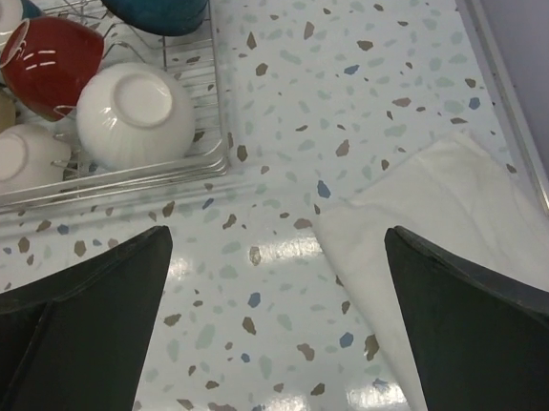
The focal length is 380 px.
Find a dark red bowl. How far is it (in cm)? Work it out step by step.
Location: (52, 53)
Edge pixels: (22, 102), (73, 22)
Span in the image = √((73 − 22)² + (102 − 22)²) = 95 px
True span ≈ 9.9 cm
Distance = focal length × true span ÷ span in the image = 380 × 9.9 ÷ 95 = 39.6 cm
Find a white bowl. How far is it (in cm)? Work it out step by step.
Location: (135, 111)
Edge pixels: (76, 124), (191, 104)
Span in the image = √((191 − 76)² + (124 − 104)²) = 117 px
True span ≈ 10.7 cm
Distance = focal length × true span ÷ span in the image = 380 × 10.7 ÷ 117 = 34.8 cm
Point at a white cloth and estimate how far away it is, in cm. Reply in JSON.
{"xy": [451, 195], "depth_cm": 37.8}
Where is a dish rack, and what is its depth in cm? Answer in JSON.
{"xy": [186, 57], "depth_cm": 48.4}
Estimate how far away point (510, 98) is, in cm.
43.1
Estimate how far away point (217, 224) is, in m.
0.418
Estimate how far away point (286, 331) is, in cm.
37.8
